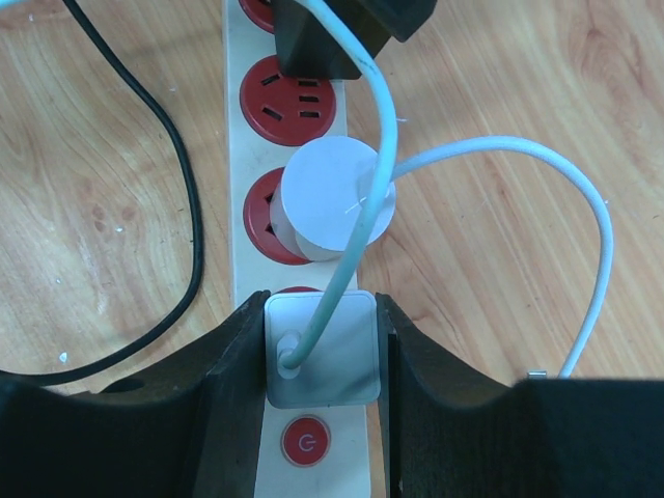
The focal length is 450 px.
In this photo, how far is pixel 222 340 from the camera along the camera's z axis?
0.335ft

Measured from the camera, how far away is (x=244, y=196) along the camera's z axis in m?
0.161

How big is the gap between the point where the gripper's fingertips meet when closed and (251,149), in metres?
0.062

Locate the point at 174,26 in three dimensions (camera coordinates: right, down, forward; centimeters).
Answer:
(-6.8, -9.6, 19.3)

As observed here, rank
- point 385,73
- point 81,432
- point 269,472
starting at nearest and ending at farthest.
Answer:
point 81,432, point 269,472, point 385,73

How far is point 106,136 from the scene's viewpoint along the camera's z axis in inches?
7.10

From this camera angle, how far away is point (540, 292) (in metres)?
0.221

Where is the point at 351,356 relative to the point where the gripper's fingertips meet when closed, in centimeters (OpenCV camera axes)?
(0.8, 1.1, -2.6)

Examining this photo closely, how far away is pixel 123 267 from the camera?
176 millimetres

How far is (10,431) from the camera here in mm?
38

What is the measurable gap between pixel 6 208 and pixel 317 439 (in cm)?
14.3

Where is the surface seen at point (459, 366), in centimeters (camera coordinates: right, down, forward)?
(2.5, 2.3, 8.7)

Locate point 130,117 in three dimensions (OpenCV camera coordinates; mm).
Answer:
(-83, -54, 183)

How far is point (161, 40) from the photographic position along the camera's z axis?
0.625 feet

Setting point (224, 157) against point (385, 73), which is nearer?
point (224, 157)

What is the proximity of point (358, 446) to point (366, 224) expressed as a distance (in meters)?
0.089

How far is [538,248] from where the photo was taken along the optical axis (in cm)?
22.4

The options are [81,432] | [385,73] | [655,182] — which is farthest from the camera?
[655,182]

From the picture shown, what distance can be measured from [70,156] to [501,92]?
20.5cm

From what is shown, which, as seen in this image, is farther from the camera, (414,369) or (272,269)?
(272,269)

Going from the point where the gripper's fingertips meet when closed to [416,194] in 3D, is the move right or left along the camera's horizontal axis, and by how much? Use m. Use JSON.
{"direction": "right", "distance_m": 0.043}

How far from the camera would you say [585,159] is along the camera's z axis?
9.39 inches

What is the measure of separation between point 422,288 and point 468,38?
0.440ft

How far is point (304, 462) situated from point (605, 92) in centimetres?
25.1

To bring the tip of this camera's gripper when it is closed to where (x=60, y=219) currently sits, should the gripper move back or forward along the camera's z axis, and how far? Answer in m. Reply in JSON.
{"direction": "forward", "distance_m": 0.023}

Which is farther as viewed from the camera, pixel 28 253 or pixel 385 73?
pixel 385 73

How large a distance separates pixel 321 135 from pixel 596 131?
0.172m
